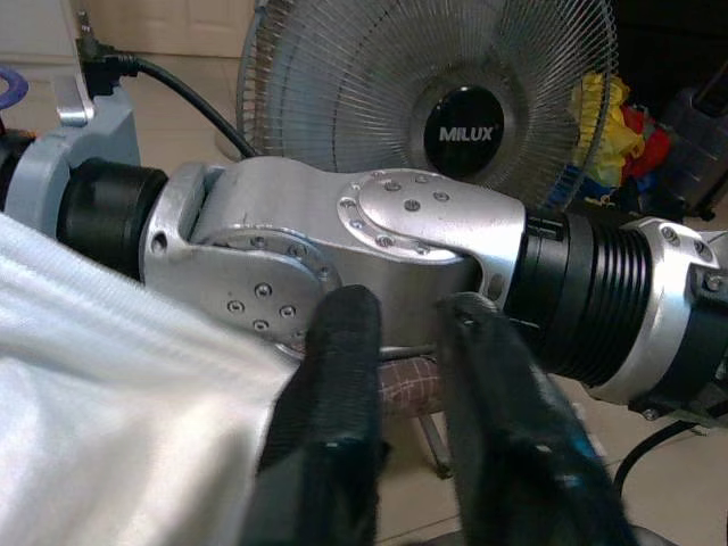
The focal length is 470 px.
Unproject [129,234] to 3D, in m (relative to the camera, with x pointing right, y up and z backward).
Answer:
(-0.078, 0.012, -0.150)

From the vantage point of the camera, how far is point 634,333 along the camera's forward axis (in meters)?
0.149

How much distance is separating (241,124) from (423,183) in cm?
41.9

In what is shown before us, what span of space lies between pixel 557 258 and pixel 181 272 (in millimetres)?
122

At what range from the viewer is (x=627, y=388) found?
15.8 cm

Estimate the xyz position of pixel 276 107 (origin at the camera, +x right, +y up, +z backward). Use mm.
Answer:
(-100, 180, -502)

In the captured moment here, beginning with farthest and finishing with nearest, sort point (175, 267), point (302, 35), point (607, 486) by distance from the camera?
point (302, 35), point (175, 267), point (607, 486)

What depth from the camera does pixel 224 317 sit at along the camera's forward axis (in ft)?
0.522

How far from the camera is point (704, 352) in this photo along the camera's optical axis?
0.145 metres

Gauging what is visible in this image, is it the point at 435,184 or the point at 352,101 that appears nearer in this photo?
the point at 435,184

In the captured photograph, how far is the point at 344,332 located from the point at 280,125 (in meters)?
0.475

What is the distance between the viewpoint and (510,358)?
0.237ft

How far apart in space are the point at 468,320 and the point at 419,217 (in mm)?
74

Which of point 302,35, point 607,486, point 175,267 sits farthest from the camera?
point 302,35

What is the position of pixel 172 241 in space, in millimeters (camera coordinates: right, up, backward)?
(-61, 10, -144)

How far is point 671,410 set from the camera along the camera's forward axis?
160 mm

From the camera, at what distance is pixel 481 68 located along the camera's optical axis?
52.0cm

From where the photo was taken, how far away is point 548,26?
0.499 metres

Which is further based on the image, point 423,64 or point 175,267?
point 423,64

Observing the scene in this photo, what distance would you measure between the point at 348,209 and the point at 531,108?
1.592 ft

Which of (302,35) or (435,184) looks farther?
(302,35)

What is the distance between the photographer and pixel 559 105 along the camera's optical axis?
1.818 ft
